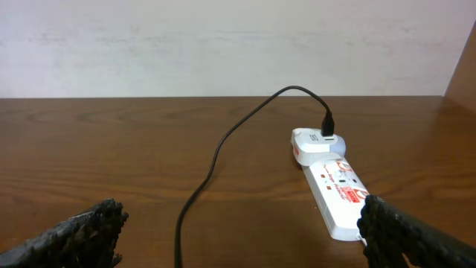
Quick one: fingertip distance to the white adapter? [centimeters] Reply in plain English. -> Distance from the fingertips to the white adapter: 24.8 centimeters.
